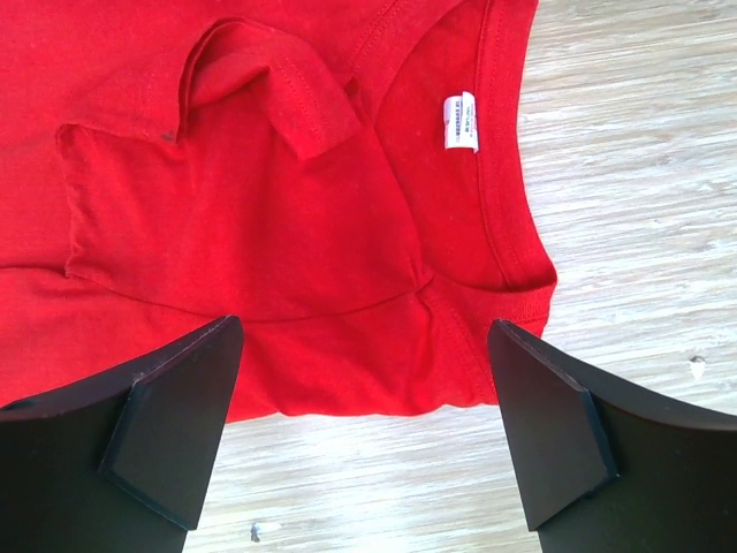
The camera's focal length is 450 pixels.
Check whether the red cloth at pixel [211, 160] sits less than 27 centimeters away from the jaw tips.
yes

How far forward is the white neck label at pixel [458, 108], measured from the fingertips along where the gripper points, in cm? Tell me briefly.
Estimated 12.6 centimeters.

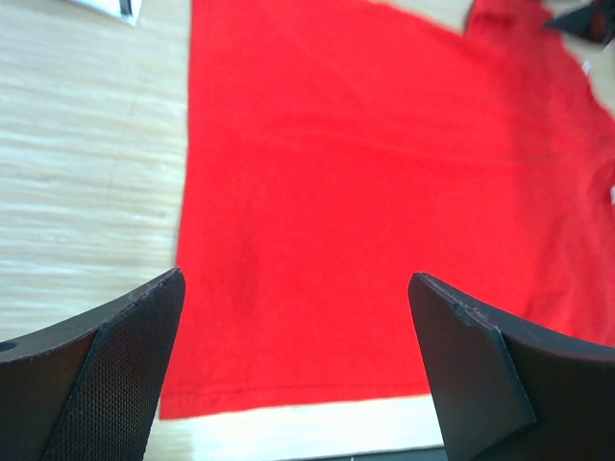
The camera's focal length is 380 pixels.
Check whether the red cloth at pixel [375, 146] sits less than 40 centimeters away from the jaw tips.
yes

